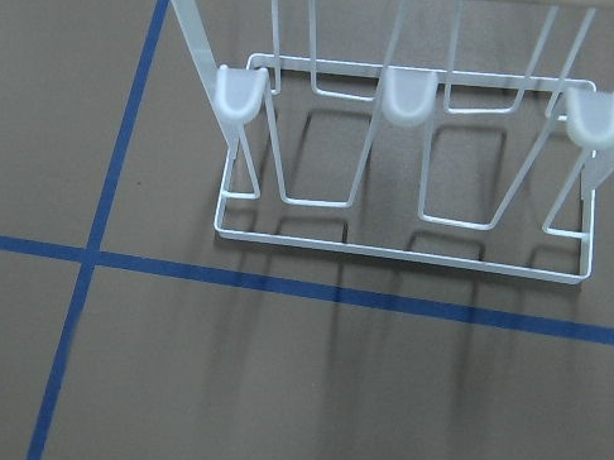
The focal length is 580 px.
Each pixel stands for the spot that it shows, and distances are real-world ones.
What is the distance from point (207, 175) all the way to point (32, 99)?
0.152 meters

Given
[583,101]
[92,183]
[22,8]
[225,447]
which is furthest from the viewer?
[22,8]

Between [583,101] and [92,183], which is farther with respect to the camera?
[92,183]

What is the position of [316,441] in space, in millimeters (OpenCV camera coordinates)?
(6, 125, 342)

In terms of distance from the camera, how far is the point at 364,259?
0.373m

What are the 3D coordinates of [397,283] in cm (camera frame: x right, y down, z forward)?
(5.6, 3.4, 36.7)

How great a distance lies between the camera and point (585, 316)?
354mm

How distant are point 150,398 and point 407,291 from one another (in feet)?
0.567

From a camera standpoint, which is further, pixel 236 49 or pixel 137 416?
pixel 236 49

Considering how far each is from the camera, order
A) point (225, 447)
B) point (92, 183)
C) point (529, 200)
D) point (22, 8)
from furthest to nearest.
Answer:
1. point (22, 8)
2. point (92, 183)
3. point (529, 200)
4. point (225, 447)

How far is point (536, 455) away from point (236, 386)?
0.577 feet

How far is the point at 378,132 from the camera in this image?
397 millimetres

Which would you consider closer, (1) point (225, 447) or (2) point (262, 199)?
(1) point (225, 447)

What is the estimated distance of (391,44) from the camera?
0.407 metres

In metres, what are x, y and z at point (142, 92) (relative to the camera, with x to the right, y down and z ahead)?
(-0.120, -0.100, 0.423)

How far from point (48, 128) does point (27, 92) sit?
37 millimetres

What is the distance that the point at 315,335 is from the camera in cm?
36.1

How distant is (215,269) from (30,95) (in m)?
0.201

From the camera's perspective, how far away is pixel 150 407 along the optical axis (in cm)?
35.4

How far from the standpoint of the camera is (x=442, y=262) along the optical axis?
14.33 inches

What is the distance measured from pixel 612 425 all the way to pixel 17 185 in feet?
1.347

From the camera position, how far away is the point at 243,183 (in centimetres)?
39.1

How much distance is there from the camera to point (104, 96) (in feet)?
1.394
